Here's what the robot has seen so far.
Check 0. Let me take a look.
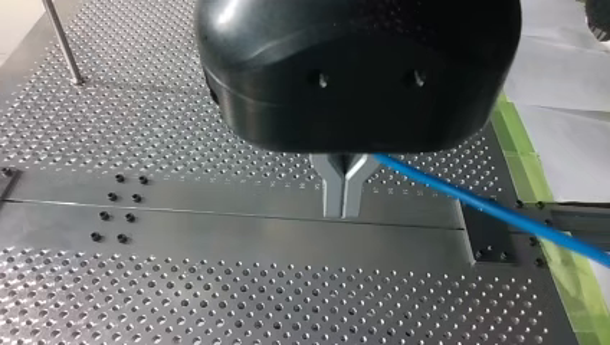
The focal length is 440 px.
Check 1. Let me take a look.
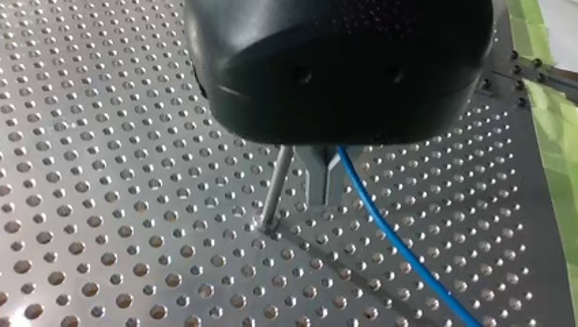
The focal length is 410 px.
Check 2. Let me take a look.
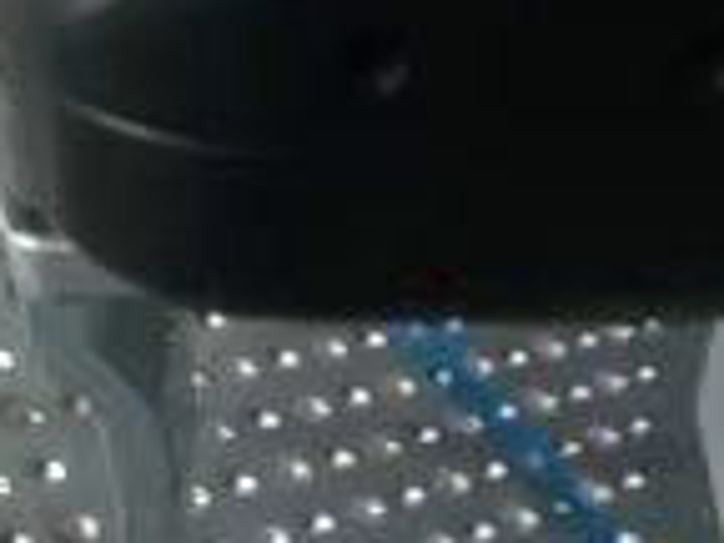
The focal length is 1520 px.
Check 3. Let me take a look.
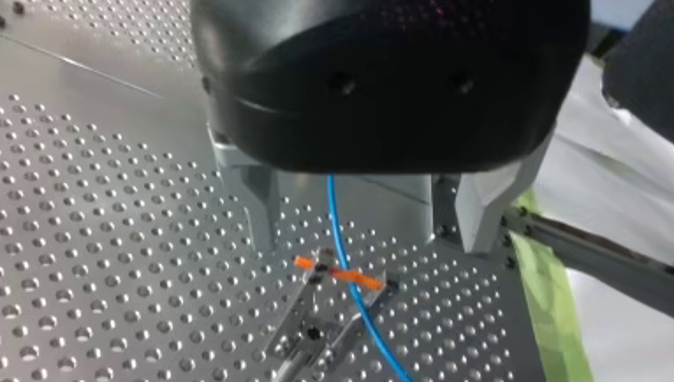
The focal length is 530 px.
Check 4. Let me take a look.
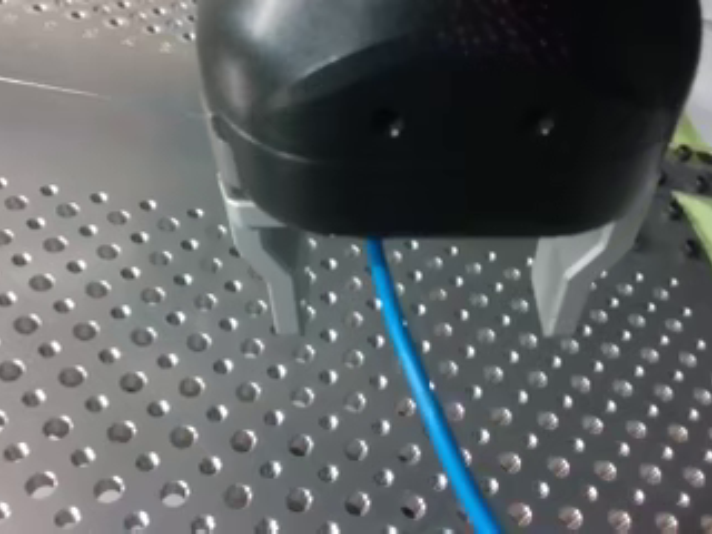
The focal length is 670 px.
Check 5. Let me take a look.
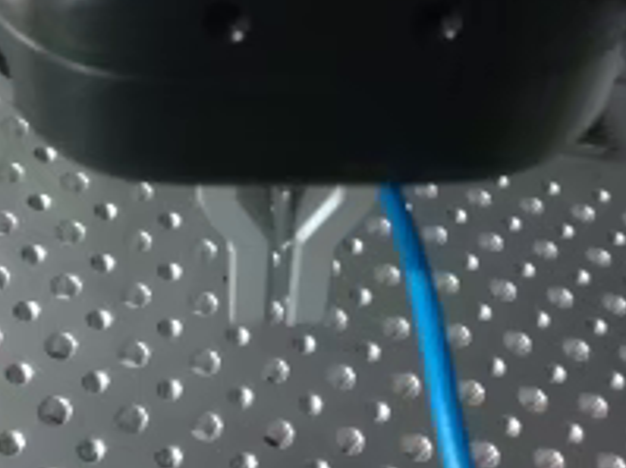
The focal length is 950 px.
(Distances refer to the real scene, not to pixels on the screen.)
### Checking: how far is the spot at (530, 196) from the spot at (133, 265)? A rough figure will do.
6 inches

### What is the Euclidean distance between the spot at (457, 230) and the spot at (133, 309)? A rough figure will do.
5 inches

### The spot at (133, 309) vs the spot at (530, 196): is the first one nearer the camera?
yes

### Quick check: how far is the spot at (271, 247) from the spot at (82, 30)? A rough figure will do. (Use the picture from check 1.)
10 inches

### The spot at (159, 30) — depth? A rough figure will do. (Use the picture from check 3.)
22 inches

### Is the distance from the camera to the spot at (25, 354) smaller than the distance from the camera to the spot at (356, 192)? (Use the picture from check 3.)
yes

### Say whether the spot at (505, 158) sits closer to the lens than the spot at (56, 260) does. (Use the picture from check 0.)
no

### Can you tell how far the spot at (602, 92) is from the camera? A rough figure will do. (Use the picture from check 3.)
42 inches

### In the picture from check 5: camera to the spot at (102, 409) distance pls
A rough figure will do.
10 inches

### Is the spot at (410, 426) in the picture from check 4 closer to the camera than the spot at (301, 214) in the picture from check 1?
yes

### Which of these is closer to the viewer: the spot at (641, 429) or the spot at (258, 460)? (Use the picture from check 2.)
the spot at (258, 460)

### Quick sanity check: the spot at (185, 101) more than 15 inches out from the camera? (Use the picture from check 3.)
yes

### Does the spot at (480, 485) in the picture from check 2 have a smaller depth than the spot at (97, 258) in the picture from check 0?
yes

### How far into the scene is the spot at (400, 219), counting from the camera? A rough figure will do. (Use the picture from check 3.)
19 inches

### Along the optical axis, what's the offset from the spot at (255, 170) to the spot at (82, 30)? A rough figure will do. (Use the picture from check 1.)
2 inches

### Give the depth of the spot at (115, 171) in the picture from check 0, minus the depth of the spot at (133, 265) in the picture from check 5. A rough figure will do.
12 inches

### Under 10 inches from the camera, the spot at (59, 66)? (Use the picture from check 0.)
no

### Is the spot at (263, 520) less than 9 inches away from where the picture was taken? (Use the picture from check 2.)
no

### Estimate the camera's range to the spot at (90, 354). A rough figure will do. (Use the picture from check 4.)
10 inches

